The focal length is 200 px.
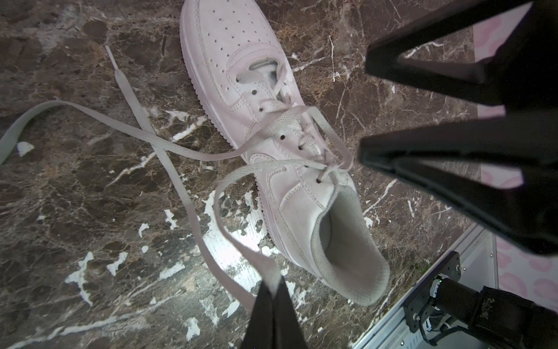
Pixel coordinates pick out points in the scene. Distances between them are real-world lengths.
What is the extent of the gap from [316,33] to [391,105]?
17.2 centimetres

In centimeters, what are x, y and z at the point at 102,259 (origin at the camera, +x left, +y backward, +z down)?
(15.1, -17.5, 7.1)

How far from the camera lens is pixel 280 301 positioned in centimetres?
7.5

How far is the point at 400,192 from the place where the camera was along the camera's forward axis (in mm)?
356

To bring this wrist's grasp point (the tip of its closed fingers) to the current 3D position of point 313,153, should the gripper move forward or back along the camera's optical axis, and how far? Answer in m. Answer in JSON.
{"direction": "forward", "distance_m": 0.050}

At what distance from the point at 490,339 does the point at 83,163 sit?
0.586 metres

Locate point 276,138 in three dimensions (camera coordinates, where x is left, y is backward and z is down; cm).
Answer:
(-0.4, -15.0, -2.5)

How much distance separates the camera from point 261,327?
0.064 metres

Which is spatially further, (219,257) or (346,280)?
(219,257)

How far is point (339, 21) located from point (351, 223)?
0.827 feet

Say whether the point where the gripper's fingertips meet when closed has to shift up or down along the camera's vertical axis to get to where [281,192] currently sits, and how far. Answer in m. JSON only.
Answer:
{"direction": "up", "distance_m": 0.037}

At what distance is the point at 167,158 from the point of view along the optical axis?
19.0cm

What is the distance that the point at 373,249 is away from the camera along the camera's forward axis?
0.178m

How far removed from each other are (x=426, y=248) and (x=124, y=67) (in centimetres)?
56.3

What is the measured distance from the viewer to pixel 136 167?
0.181 metres

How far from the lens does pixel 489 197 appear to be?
7.9cm

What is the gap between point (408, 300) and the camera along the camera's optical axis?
38.7 centimetres

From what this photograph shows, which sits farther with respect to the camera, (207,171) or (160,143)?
(207,171)

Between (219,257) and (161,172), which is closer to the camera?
(161,172)

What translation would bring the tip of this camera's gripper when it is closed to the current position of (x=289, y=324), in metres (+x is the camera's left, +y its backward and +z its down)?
(-0.007, 0.030, -0.005)

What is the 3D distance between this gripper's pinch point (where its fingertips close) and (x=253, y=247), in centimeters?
14.9

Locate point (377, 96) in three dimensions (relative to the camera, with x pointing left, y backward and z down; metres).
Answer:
(-0.169, -0.311, -0.116)

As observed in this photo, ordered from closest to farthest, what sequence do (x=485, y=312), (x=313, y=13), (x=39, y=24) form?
1. (x=39, y=24)
2. (x=313, y=13)
3. (x=485, y=312)

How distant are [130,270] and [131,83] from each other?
0.533 ft

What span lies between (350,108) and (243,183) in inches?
7.46

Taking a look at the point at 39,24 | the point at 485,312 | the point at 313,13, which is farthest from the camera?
the point at 485,312

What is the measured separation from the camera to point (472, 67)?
10.6 cm
